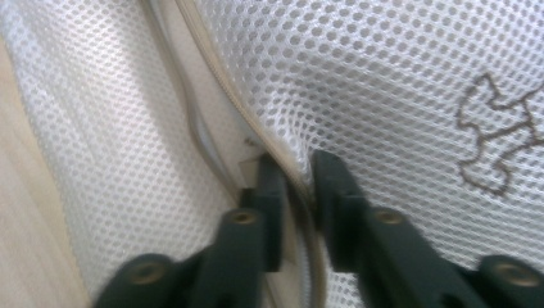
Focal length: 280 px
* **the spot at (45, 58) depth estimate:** 0.10m
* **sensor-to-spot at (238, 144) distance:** 0.11m
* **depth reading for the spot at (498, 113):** 0.10m
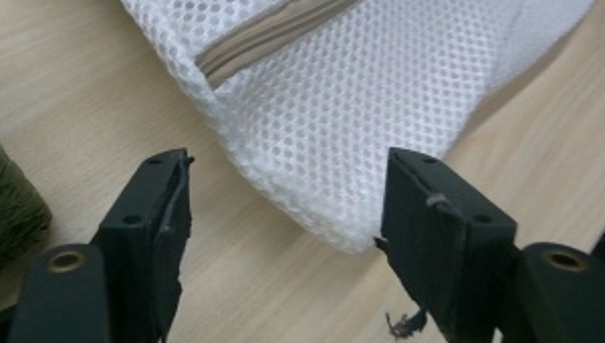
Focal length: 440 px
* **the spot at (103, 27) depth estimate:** 0.19m
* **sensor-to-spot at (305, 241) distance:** 0.17m
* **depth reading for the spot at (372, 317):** 0.17m
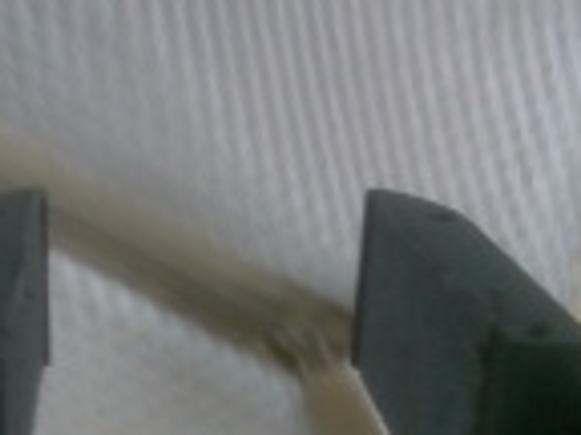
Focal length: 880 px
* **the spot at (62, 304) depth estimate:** 0.14m
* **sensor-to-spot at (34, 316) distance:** 0.09m
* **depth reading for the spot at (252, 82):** 0.16m
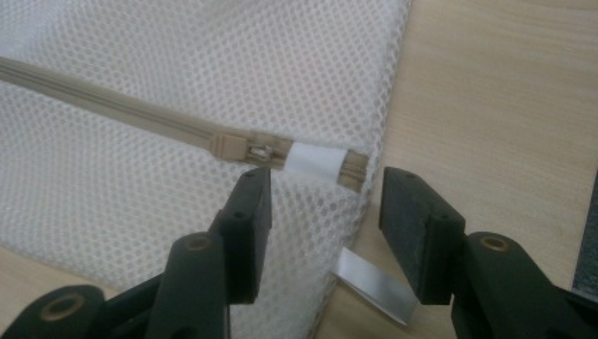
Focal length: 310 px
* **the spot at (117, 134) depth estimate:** 0.14m
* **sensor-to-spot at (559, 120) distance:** 0.12m
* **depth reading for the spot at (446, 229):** 0.07m
